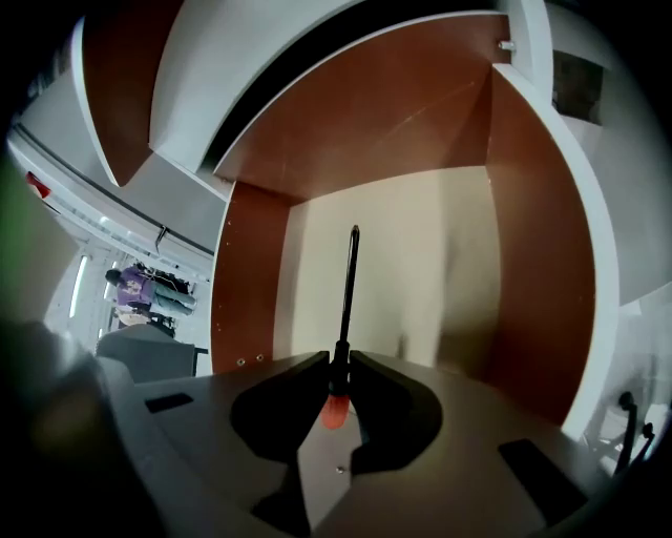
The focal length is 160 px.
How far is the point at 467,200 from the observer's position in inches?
4.29

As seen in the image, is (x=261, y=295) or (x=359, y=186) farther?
(x=261, y=295)

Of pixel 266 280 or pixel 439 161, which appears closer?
pixel 439 161

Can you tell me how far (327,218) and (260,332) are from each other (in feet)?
0.638

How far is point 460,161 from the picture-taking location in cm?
10.7

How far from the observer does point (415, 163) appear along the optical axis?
0.127 meters

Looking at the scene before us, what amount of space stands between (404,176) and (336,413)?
0.231 meters

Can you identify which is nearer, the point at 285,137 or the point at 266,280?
the point at 285,137

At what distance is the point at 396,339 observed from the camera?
0.435ft

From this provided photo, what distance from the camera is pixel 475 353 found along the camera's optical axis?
0.307 feet

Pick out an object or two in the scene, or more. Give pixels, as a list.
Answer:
- red-handled screwdriver (349,294)

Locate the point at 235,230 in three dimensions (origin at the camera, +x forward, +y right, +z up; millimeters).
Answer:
(185, -137, 56)

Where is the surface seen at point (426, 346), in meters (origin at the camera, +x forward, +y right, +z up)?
(0.117, 0.074, -0.062)

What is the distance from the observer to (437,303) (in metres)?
0.117

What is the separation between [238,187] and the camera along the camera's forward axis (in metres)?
0.179

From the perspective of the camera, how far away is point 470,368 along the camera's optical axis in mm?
93

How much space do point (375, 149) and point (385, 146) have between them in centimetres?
1.0

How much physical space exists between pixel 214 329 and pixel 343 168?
24.8cm
